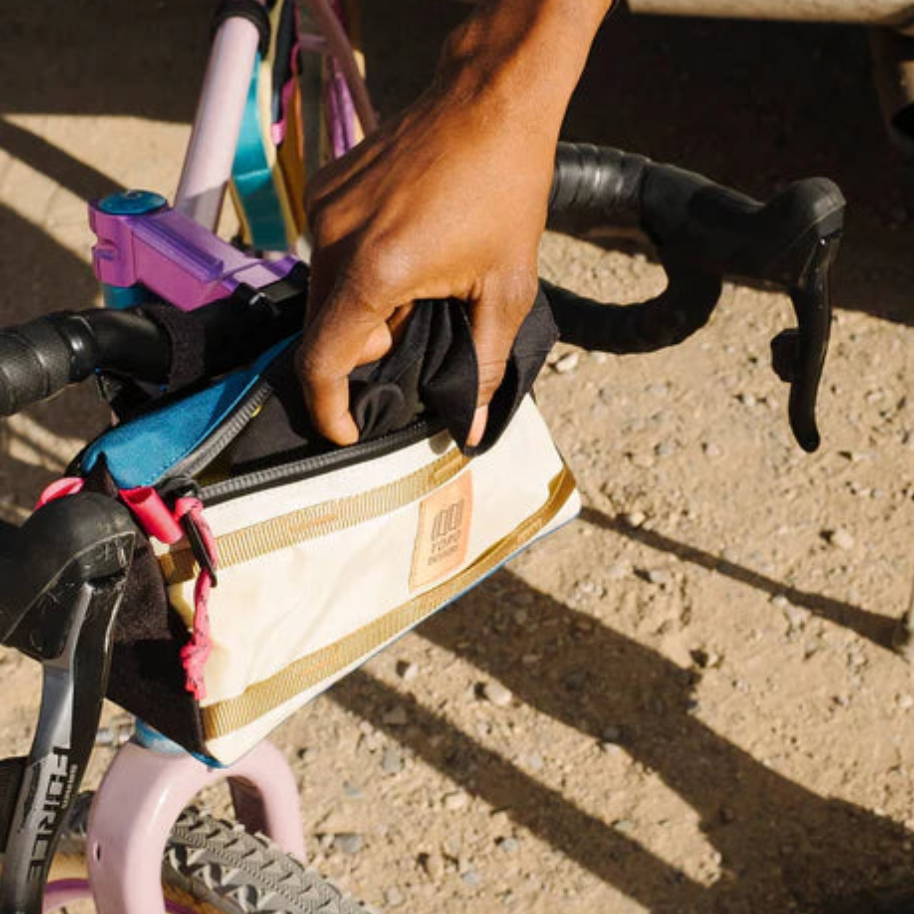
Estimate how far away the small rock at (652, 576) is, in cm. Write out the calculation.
Edges: (633, 572), (668, 580)
True size ≈ 6.3 cm
Size in the image = √((668 - 633)² + (580 - 572)²) = 36 px
Focal length ≈ 1420 px
Depth = focal length × true size / size in the image = 1420 × 6.3 / 36 = 248.5 cm
